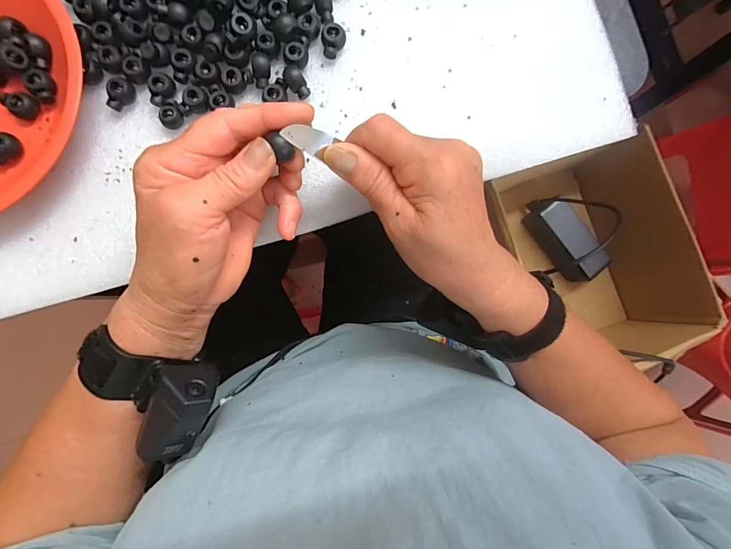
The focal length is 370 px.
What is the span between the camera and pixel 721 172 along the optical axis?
90.0 centimetres

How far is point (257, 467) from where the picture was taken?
0.215 metres

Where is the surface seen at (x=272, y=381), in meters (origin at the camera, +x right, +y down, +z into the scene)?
(-0.083, 0.096, 0.328)

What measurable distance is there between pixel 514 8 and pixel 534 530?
340mm

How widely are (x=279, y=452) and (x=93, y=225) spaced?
0.675 feet

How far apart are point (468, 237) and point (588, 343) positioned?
5.40 inches

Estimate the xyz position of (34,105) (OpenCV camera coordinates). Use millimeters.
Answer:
(-231, -118, 256)

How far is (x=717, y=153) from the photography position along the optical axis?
921 mm

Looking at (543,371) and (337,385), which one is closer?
(543,371)

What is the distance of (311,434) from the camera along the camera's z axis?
0.794 ft

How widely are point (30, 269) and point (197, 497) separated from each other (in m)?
0.199

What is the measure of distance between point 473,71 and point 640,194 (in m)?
0.378

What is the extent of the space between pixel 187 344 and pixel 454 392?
19.5 centimetres

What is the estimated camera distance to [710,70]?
458 mm

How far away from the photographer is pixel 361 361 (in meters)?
0.328

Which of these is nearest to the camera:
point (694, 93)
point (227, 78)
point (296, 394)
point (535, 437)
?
point (535, 437)

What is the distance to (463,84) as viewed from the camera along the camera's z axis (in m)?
0.269

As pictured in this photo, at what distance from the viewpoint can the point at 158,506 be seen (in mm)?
211

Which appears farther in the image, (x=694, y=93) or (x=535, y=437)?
(x=694, y=93)

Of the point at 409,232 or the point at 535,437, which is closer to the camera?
the point at 409,232

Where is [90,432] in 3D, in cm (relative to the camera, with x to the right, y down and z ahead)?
(-17.2, 9.9, 22.9)

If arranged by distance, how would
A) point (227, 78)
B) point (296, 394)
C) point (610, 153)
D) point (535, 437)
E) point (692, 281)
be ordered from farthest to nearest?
1. point (610, 153)
2. point (692, 281)
3. point (296, 394)
4. point (227, 78)
5. point (535, 437)

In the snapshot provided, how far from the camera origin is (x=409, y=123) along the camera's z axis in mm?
268
